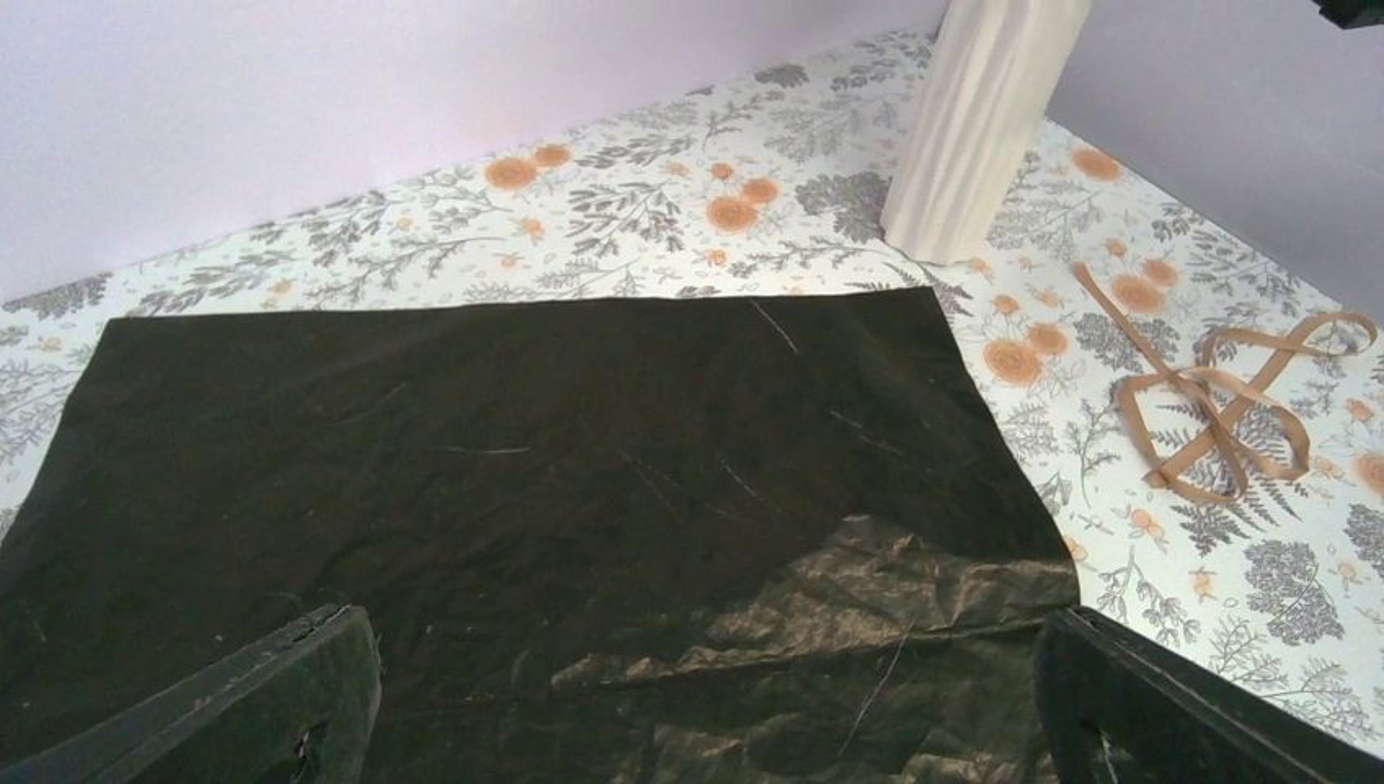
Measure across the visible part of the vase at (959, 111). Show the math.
True size ~ 7.9 cm
Edge pixels: (919, 94), (1031, 142)
Apparent size = sqrt((1031 - 919)**2 + (142 - 94)**2) = 122 px
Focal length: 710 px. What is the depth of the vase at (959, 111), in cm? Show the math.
Distance = focal length * true size / apparent size = 710 * 7.9 / 122 = 46.0 cm
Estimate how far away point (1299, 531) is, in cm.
43.2
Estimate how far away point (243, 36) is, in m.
0.424
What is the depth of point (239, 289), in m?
0.470
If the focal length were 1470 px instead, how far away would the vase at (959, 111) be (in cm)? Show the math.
Distance = focal length * true size / apparent size = 1470 * 7.9 / 122 = 95.2 cm
